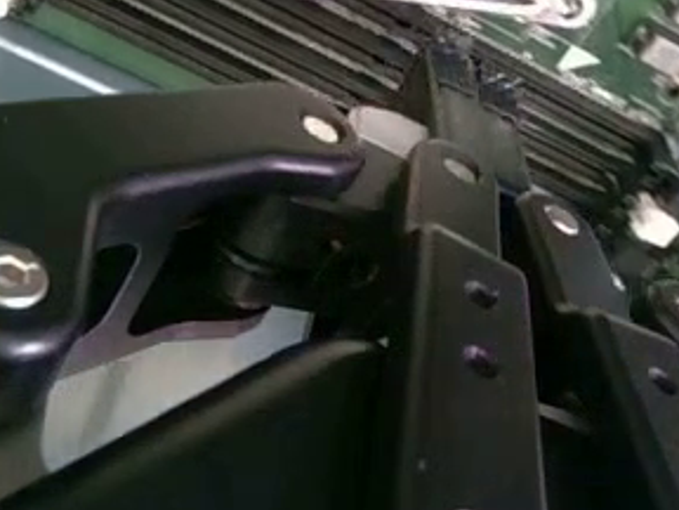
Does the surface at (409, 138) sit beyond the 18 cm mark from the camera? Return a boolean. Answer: false
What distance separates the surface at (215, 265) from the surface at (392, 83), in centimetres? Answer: 10.5 cm
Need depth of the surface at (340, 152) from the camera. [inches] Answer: 4.3 in
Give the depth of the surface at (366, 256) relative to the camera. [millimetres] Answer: 113 mm
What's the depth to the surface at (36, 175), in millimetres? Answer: 84 mm
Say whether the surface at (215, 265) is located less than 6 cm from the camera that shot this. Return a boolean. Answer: false
